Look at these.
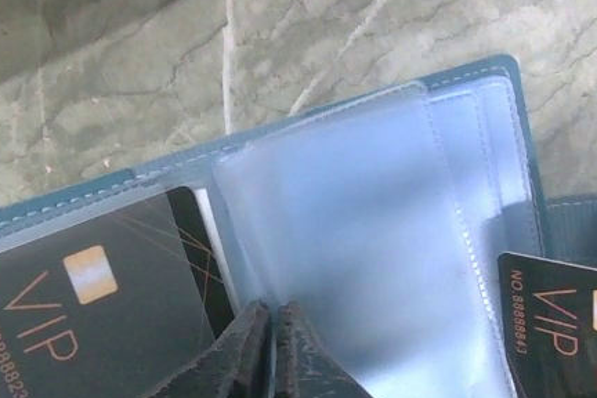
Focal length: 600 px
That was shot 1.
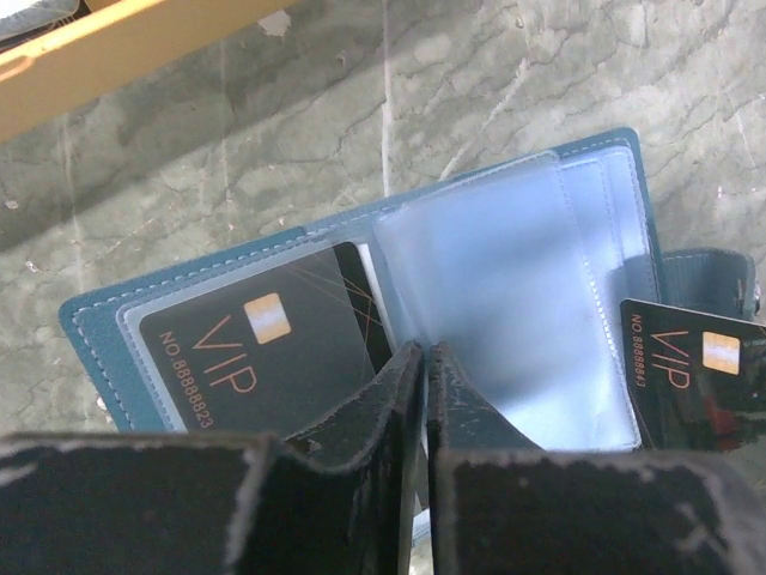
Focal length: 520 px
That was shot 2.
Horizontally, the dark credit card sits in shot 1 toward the left.
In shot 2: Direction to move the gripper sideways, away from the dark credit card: right.
